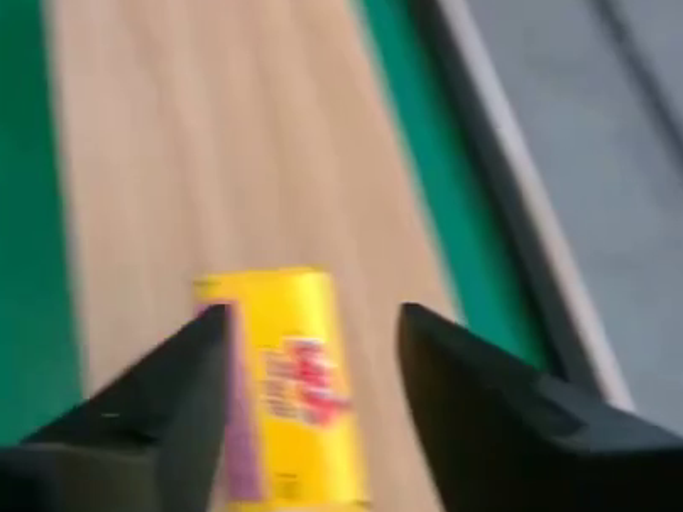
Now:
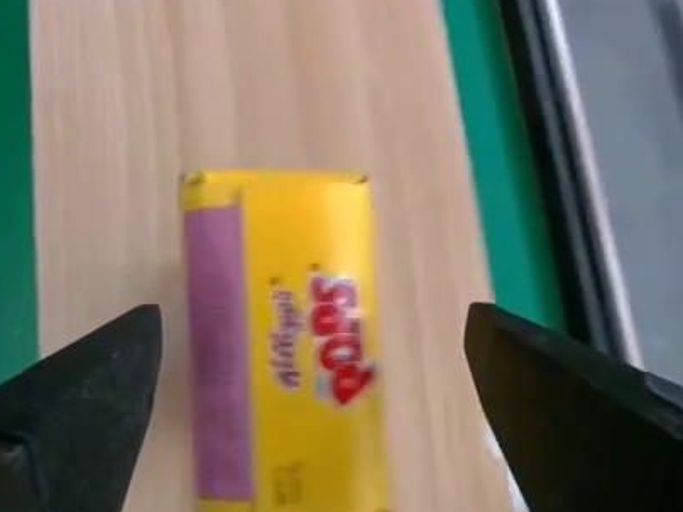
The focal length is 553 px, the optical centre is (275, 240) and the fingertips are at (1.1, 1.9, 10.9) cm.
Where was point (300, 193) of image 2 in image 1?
[279, 283]
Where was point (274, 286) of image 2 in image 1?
[265, 348]
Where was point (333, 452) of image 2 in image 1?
[320, 461]
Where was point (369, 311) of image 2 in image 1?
[337, 361]
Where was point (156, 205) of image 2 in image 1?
[174, 305]
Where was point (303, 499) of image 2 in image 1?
[300, 496]
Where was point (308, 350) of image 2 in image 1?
[294, 391]
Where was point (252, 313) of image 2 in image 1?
[251, 367]
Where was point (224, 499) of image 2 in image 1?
[246, 501]
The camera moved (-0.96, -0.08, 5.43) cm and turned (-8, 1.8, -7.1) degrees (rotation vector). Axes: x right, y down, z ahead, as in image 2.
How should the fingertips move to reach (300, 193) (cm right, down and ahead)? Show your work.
Match in image 1: (279, 283)
Lens distortion: small
Corrected for the turn = (279, 283) rotated by (8, -1.8, 7.1) degrees = (261, 205)
Disparity in x = 261 - 300 = -39 px
Pixels from centre = 261 - 275 = -14 px
Depth = (focal length * move right - pixels from centre * move ahead) / disparity = (553 * (-0.96) - (-14) * 5.43) / (-39) = (-530.88 - (-76.02)) / (-39) = -454.86 / (-39) = 11.7 cm
Right of the camera = (x - centre x) * depth / focal length = (300 - 275) * 11.7 / 553 = 0.5 cm
Down from the camera = (y - centre y) * depth / focal length = (193 - 240) * 11.7 / 553 = -1.0 cm
Offset = (right, down, depth) - fingertips = (0.5, -1.0, 11.7) - (1.1, 1.9, 10.9) = (-0.6, -2.9, 0.8) cm
Between the fingers? no
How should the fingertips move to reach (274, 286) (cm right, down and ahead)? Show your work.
Match in image 1: (265, 348)
Lens distortion: small
Corrected for the turn = (265, 348) rotated by (8, -1.8, 7.1) degrees = (240, 267)
Disparity in x = 240 - 274 = -34 px
Pixels from centre = 240 - 275 = -35 px
Depth = (focal length * move right - pixels from centre * move ahead) / disparity = (553 * (-0.96) - (-35) * 5.43) / (-34) = (-530.88 - (-190.05)) / (-34) = -340.83 / (-34) = 10.0 cm
Right of the camera = (x - centre x) * depth / focal length = (274 - 275) * 10.0 / 553 = 0.0 cm
Down from the camera = (y - centre y) * depth / focal length = (286 - 240) * 10.0 / 553 = 0.8 cm
Offset = (right, down, depth) - fingertips = (0.0, 0.8, 10.0) - (1.1, 1.9, 10.9) = (-1.1, -1.1, -0.9) cm
Between the fingers? maybe
